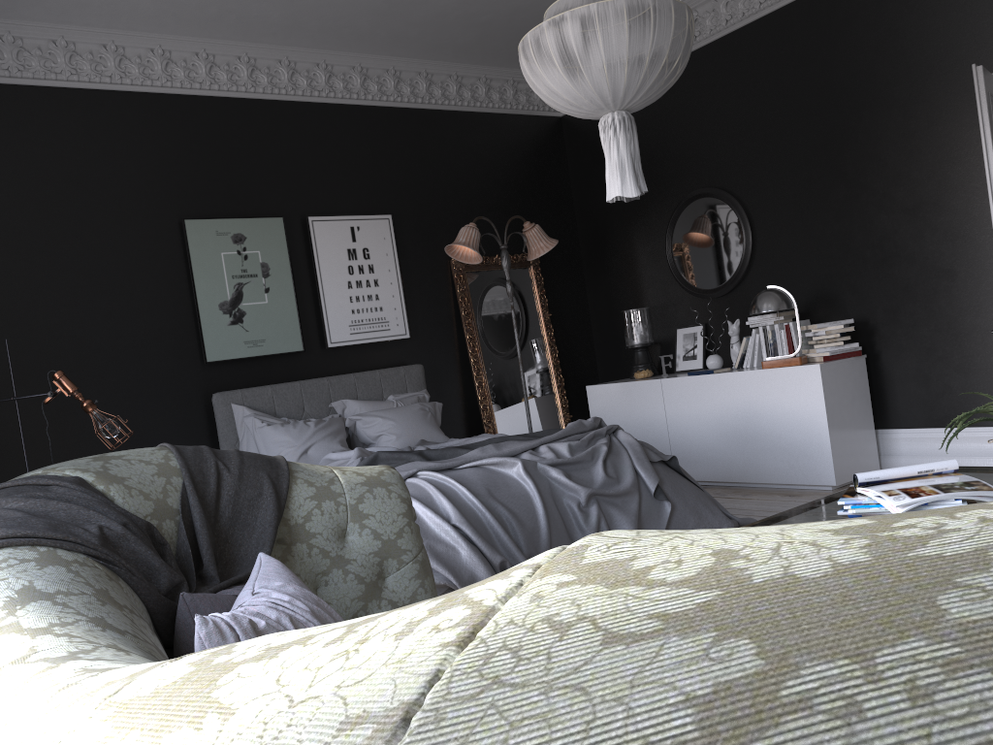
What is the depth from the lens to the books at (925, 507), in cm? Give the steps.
Opposite edges: (853, 511), (967, 503)
Real span across the view: about 34.8 cm
Apparent span = sqrt((967 - 853)^2 + (511 - 503)^2) = 114 px
Focal length: about 860 px
Distance = focal length * real span / apparent span = 860 * 34.8 / 114 = 262.5 cm
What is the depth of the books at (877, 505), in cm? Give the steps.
Opposite edges: (838, 503), (963, 503)
Real span across the view: about 38.6 cm
Apparent span = 963 - 838 = 125 px
Distance = focal length * real span / apparent span = 860 * 38.6 / 125 = 265.6 cm
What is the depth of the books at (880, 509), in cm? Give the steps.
Opposite edges: (843, 506), (965, 504)
Real span across the view: about 37.7 cm
Apparent span = sqrt((965 - 843)^2 + (506 - 504)^2) = 122 px
Distance = focal length * real span / apparent span = 860 * 37.7 / 122 = 265.8 cm
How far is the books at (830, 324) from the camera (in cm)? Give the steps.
Opposite edges: (806, 328), (854, 322)
Real span across the view: about 34.9 cm
Apparent span = sqrt((854 - 806)^2 + (328 - 322)^2) = 48 px
Distance = focal length * real span / apparent span = 860 * 34.9 / 48 = 625.3 cm
